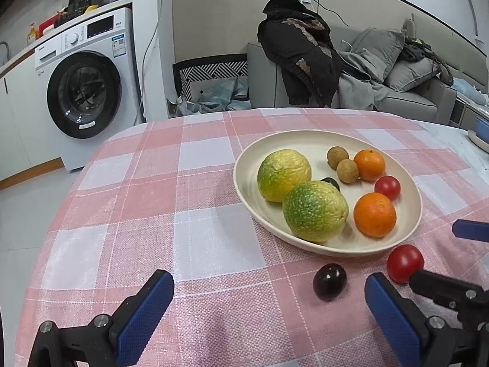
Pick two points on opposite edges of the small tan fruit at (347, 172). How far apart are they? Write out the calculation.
Actual span ≈ 2.5 cm
Endpoints: (343, 159), (351, 182)
Apparent span = sqrt((351 - 343)^2 + (182 - 159)^2) = 24 px
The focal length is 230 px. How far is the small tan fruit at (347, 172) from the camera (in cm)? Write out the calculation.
Depth = focal length * actual span / apparent span = 230 * 2.5 / 24 = 24.0 cm
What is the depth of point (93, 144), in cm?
94.5
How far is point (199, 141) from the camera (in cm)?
31.5
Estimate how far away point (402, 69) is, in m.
1.10
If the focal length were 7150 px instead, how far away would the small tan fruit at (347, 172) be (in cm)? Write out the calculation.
Depth = focal length * actual span / apparent span = 7150 * 2.5 / 24 = 744.8 cm
